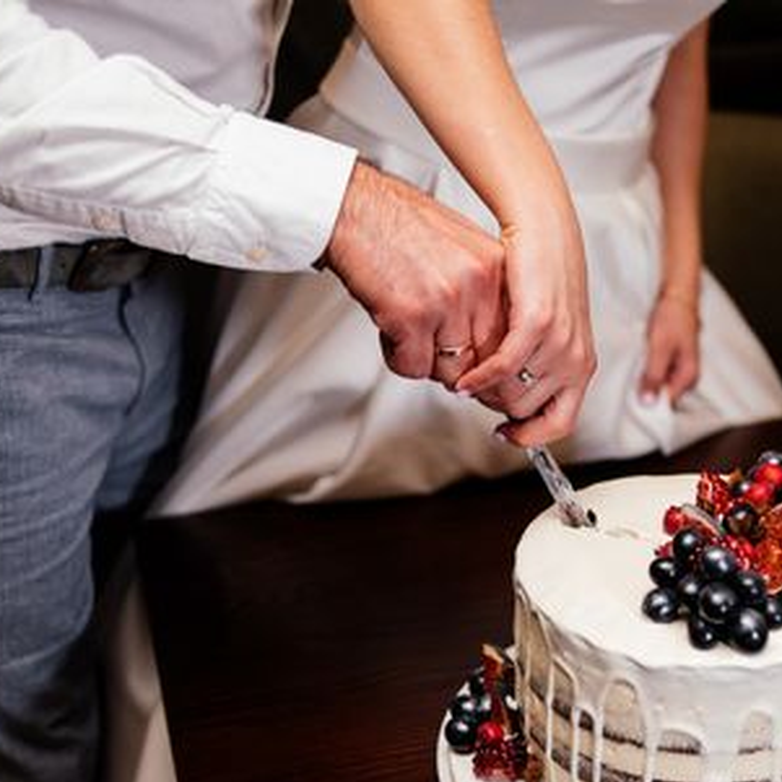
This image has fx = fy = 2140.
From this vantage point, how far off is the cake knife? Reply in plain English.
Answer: From the viewpoint of this photo, the cake knife is 47.3 in away.
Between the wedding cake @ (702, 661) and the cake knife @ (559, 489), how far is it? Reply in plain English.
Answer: Taking depth into account, the cake knife @ (559, 489) and the wedding cake @ (702, 661) are 6.7 in apart.
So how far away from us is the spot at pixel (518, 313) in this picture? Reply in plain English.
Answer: Relative to the camera, the spot at pixel (518, 313) sits at a depth of 46.2 in.
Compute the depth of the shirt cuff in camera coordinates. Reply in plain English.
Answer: The z-distance from the camera to the shirt cuff is 46.5 in.
